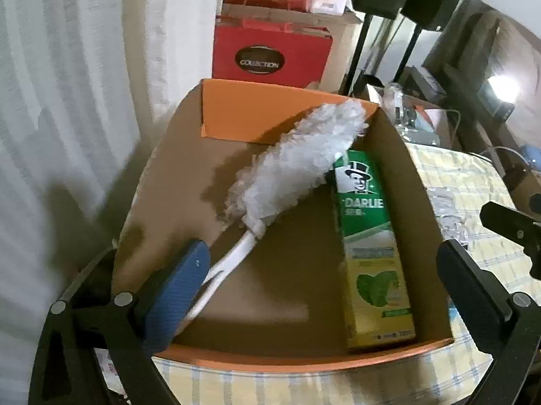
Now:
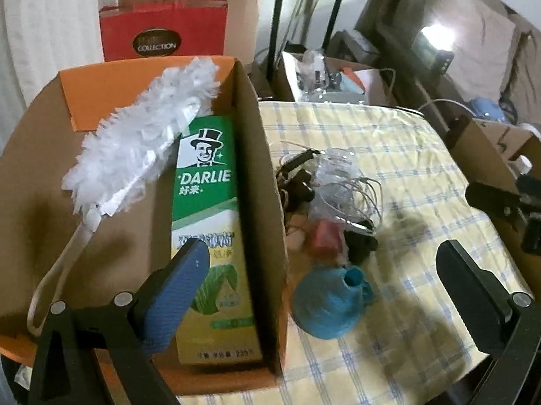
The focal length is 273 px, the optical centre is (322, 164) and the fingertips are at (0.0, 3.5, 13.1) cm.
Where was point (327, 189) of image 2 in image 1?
[444, 220]
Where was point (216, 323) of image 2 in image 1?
[386, 312]
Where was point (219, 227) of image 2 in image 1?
[382, 243]
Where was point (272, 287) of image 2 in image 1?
[426, 286]
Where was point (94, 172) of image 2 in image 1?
[269, 189]
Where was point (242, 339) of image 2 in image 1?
[403, 324]
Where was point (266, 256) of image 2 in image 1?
[419, 266]
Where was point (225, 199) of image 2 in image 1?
[384, 222]
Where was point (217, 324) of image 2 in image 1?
[387, 313]
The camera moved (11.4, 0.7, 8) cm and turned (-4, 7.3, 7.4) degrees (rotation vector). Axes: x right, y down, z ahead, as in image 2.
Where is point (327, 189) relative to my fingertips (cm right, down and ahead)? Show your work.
In image 1: (444, 220)
Lens distortion: too large to triangulate
Depth by eye ≈ 26.3 cm
Right of the camera = (x - centre x) × depth / focal length = (327 - 322) × 26.3 / 273 = 0.5 cm
Down from the camera = (y - centre y) × depth / focal length = (189 - 164) × 26.3 / 273 = 2.4 cm
From the fingertips = (right, down, depth) - fingertips = (0.5, 2.4, 26.3) - (0.0, 3.5, 13.1) = (0.5, -1.1, 13.2) cm
Between the fingers? no
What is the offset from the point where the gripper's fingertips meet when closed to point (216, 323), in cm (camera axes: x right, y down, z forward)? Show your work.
In image 1: (386, 312)
Lens distortion: too large to triangulate
Depth by eye ≈ 14.6 cm
Right of the camera ≈ -6.9 cm
Down from the camera ≈ 10.4 cm
From the fingertips = (right, down, depth) - fingertips = (-6.9, 10.4, 14.6) - (0.0, 3.5, 13.1) = (-6.9, 6.9, 1.5) cm
Between the fingers? no
